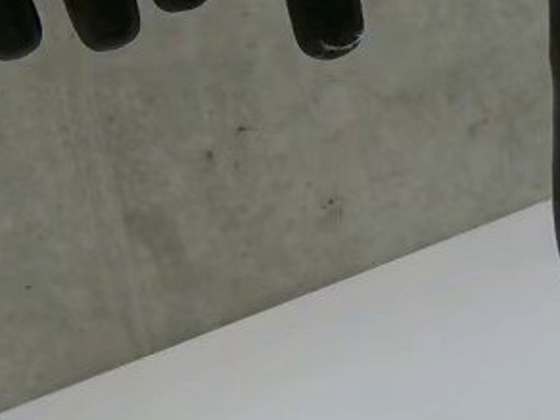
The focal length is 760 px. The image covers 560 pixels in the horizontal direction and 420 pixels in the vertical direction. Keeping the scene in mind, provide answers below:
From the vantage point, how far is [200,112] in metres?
0.660

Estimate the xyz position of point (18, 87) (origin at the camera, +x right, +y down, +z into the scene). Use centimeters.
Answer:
(-20.3, -9.6, 58.6)

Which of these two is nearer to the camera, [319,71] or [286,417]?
[286,417]

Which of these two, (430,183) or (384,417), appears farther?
(430,183)

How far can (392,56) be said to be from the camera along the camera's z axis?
75.7 centimetres

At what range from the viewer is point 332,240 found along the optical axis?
73.3 cm

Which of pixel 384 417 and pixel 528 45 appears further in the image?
pixel 528 45

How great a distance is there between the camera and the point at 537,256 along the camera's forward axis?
71.6cm

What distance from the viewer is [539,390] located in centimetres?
50.3

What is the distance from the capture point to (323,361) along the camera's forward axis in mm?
580

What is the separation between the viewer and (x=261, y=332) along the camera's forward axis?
0.647 metres

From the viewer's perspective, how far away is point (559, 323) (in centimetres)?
58.5

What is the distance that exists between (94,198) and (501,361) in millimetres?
342

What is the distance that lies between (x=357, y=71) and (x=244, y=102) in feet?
0.423

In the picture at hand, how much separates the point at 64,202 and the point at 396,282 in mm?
306

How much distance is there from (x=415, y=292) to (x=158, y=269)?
8.99 inches

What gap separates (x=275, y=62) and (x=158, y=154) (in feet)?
0.468

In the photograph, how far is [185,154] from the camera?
65.5 centimetres

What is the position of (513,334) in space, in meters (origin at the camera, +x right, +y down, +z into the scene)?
(0.180, 0.096, 0.580)

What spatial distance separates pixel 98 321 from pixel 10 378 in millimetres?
79

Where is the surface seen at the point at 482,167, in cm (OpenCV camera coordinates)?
(22.3, -4.7, 82.3)
